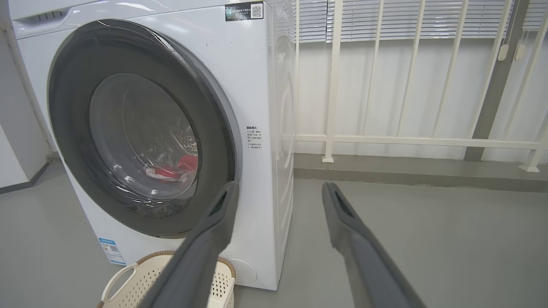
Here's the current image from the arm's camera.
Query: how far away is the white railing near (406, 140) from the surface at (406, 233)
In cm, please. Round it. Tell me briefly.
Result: Best guess: 65 cm.
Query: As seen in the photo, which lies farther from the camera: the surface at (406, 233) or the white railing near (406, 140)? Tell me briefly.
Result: The white railing near (406, 140), by depth.
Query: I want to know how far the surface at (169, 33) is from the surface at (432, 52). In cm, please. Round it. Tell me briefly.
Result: Around 140 cm, point to point.
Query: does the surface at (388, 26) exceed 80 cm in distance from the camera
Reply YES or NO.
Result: YES.
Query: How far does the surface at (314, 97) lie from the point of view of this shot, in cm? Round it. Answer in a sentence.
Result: That's 136 cm.
